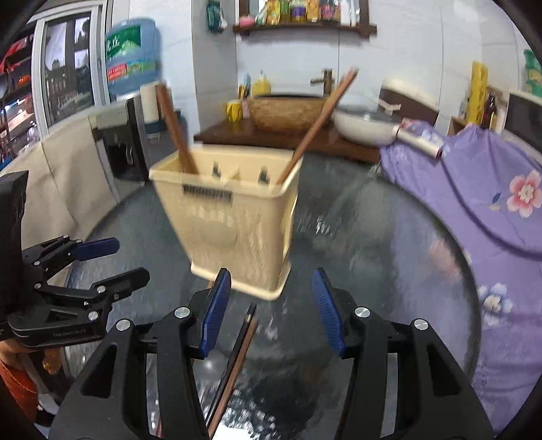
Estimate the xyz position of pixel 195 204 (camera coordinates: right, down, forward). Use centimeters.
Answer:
(-6.8, -1.3, 18.3)

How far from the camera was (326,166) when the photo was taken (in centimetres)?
54.7

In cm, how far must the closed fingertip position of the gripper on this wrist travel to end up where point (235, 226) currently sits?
6.9

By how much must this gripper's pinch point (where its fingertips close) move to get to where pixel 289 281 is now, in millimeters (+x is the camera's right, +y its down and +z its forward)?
(24, 47, 138)

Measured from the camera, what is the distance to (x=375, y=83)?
2.704 ft

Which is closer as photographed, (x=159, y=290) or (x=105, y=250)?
(x=105, y=250)

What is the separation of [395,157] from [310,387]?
0.74m

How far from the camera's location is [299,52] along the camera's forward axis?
0.85 m

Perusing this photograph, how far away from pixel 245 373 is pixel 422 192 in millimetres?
699

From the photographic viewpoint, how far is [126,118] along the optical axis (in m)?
0.64

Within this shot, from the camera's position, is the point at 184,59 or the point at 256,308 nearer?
the point at 256,308

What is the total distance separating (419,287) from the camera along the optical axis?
0.24 m

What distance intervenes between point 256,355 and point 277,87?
1.22 metres

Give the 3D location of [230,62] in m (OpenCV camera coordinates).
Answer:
(-0.230, -0.890, 0.925)

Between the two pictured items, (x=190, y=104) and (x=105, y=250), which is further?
(x=190, y=104)

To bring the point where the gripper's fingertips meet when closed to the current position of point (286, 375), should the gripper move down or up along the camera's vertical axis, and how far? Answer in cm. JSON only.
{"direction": "down", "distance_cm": 12.4}

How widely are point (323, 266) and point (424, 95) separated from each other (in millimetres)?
939

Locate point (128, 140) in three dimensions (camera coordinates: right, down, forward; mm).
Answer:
(-630, -345, 721)

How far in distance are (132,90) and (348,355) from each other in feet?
3.60

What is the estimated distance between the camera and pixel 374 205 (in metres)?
0.40

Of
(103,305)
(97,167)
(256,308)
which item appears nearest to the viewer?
(103,305)

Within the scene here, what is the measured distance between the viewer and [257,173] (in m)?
0.22

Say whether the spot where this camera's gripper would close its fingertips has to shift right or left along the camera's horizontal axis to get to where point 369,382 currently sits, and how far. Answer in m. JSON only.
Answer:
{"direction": "right", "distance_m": 0.027}

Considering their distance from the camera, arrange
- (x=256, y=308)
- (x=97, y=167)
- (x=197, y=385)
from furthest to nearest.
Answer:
(x=97, y=167) → (x=256, y=308) → (x=197, y=385)

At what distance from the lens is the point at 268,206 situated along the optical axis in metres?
0.15

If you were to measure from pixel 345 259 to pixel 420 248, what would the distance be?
6.02 inches

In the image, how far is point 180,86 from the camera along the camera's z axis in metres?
0.78
